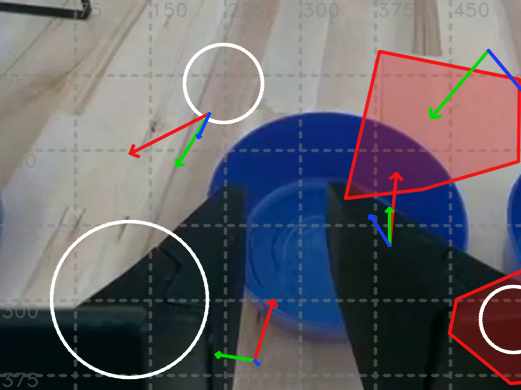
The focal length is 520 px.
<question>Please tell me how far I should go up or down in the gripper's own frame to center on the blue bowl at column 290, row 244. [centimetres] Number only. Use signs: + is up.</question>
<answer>-10.5</answer>
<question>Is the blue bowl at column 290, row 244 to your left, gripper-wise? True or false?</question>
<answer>False</answer>
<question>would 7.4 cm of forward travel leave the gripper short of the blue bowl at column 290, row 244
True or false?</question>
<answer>True</answer>
